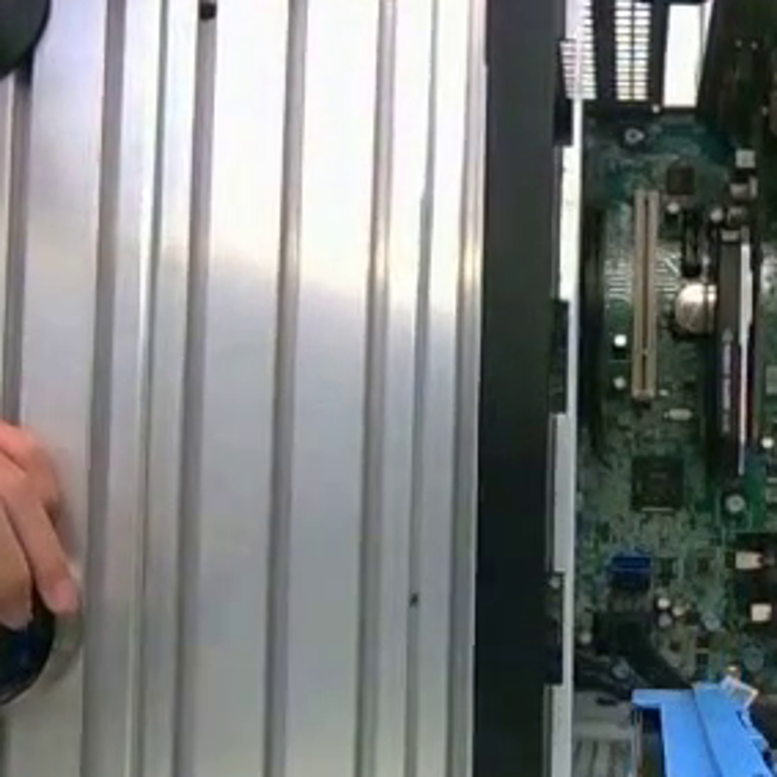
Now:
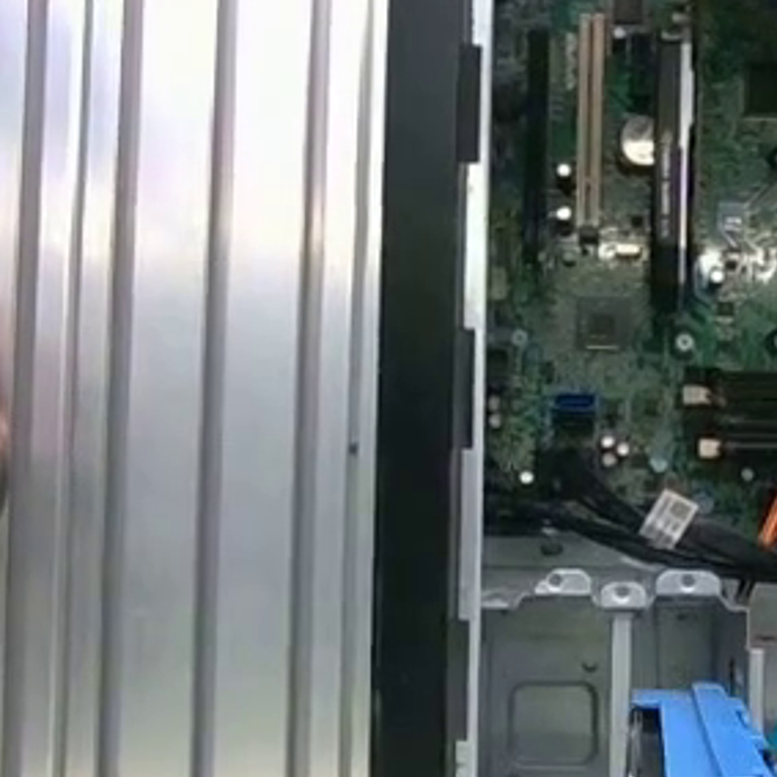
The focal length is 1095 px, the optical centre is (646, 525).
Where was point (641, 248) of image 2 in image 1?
[693, 413]
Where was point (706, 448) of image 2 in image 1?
[759, 613]
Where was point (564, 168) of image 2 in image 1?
[620, 337]
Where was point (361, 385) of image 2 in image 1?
[421, 537]
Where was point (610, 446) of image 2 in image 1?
[666, 607]
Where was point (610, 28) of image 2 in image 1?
[665, 202]
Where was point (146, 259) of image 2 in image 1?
[215, 415]
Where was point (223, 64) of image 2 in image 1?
[288, 225]
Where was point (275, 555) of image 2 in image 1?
[340, 702]
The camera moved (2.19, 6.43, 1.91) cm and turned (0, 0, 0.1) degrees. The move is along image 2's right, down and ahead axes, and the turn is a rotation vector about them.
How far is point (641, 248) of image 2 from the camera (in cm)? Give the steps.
In image 1: (693, 413)
Lens distortion: small
Corrected for the turn = (693, 413) rotated by (0, 0, -0.1) degrees = (693, 413)
Parallax in y = 413 − 248 = 165 px
Pixels from centre = 413 − 525 = -112 px
Depth = (focal length × move down − pixels from centre × move ahead) / parallax = (1095 × 6.43 − (-112) × 1.91) / 165 = (7040.85 − (-213.92)) / 165 = 7254.77 / 165 = 44.0 cm
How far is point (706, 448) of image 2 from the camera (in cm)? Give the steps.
In image 1: (759, 613)
Lens distortion: small
Corrected for the turn = (759, 613) rotated by (0, 0, -0.1) degrees = (759, 613)
Parallax in y = 613 − 448 = 165 px
Pixels from centre = 613 − 525 = 88 px
Depth = (focal length × move down − pixels from centre × move ahead) / parallax = (1095 × 6.43 − 88 × 1.91) / 165 = (7040.85 − 168.08) / 165 = 6872.77 / 165 = 41.7 cm
